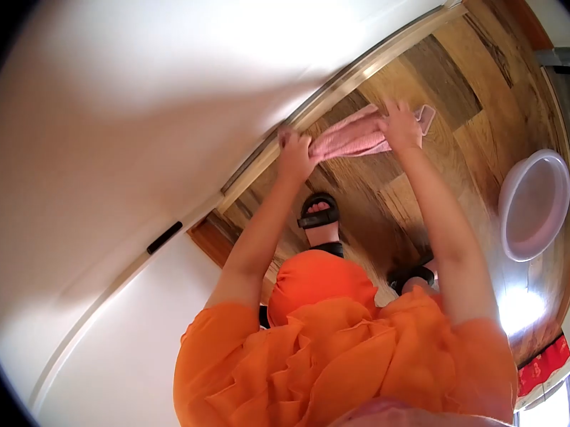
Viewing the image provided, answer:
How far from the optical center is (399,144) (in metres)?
0.323

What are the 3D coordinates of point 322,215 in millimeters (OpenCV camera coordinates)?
(90, 6, 519)

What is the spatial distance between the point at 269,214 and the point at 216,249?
34.8cm

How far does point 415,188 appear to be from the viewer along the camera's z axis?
30.2cm

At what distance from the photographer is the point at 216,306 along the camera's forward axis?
0.771ft

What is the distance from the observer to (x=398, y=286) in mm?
596

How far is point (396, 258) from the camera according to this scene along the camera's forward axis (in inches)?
22.20

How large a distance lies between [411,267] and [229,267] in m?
0.520

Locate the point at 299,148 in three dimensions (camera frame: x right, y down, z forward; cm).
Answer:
(2.8, -12.9, 42.2)

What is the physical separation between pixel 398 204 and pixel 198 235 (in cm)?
57.9

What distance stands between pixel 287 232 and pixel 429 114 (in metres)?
0.485

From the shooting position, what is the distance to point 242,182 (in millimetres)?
596

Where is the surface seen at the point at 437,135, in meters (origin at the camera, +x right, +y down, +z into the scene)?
(0.349, -0.185, 0.392)

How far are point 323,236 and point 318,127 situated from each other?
26.8 cm

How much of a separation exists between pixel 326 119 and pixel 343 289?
384 millimetres

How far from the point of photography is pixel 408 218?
0.501 m

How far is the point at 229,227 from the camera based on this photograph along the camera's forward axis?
2.232 ft

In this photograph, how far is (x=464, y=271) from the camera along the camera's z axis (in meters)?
0.190
